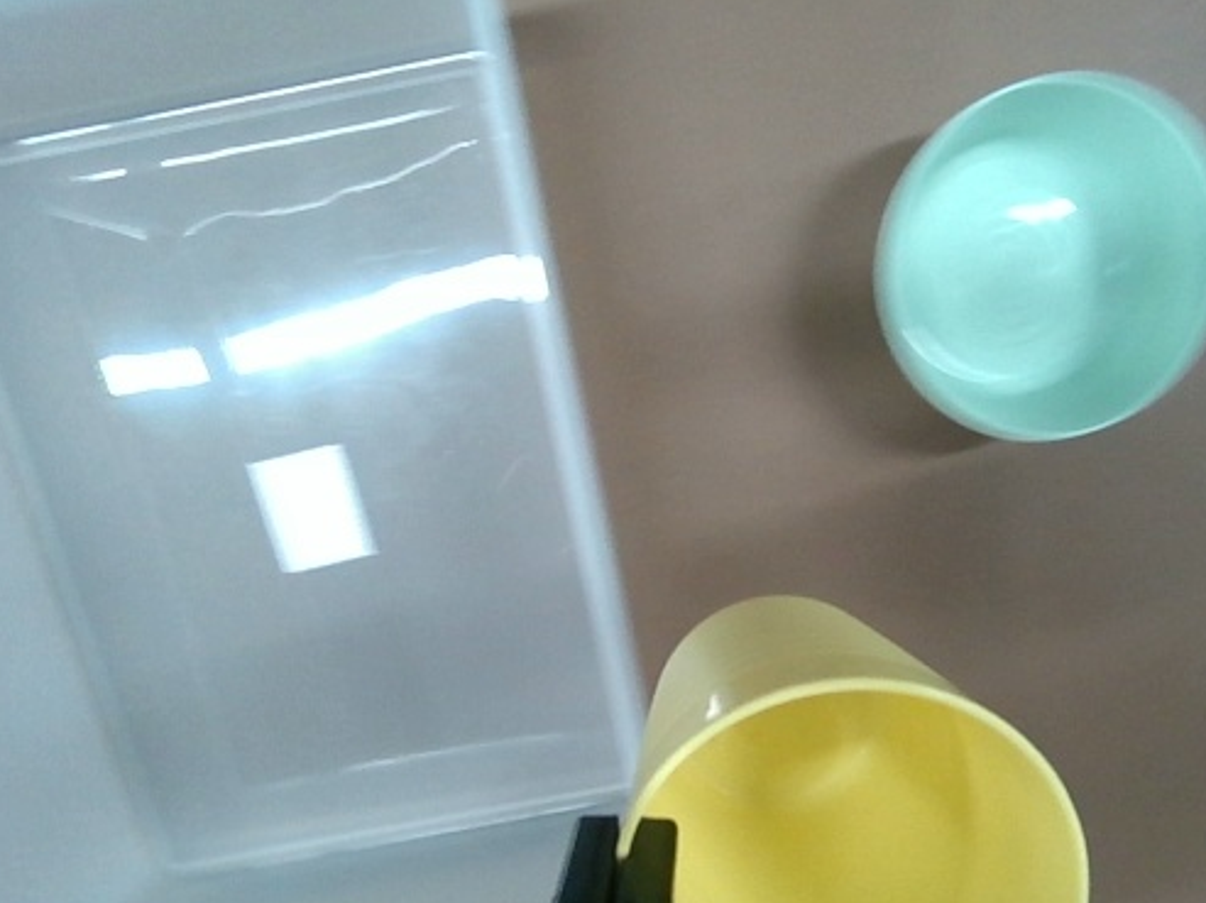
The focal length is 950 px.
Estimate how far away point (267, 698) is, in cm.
39.0
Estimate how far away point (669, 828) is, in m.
0.156
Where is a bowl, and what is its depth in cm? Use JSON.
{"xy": [1060, 255], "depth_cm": 36.2}
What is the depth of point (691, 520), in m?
0.380
